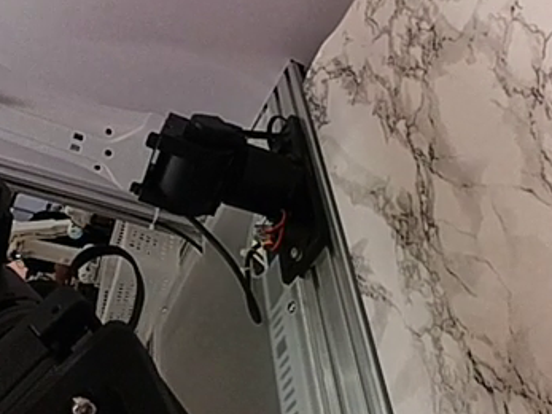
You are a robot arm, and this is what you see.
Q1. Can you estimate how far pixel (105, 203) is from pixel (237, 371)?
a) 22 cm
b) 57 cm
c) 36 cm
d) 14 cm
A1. c)

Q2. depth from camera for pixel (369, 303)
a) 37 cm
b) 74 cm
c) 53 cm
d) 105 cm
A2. a)

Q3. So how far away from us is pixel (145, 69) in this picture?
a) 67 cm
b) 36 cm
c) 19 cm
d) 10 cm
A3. a)

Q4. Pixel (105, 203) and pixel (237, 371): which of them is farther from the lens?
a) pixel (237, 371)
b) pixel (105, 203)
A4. b)

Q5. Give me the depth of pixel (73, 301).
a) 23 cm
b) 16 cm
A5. b)

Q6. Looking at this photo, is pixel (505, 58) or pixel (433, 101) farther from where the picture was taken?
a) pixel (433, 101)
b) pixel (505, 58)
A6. a)

